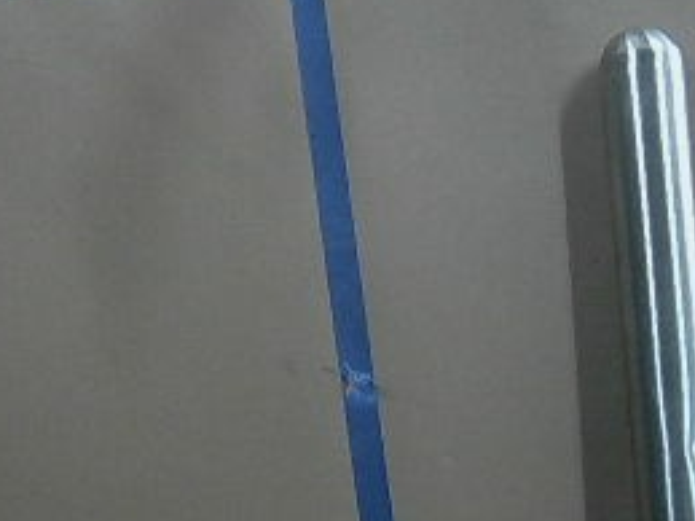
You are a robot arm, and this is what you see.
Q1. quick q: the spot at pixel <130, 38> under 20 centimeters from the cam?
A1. no

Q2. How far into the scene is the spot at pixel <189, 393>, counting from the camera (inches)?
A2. Around 14.5 inches.

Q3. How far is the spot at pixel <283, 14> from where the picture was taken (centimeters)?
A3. I'd estimate 36.8 centimeters.

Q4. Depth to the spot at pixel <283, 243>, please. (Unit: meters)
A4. Close to 0.368 meters.

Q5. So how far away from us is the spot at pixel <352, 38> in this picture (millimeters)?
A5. It's 367 millimeters away.

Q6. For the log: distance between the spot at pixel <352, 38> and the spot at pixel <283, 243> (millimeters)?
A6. Close to 64 millimeters.

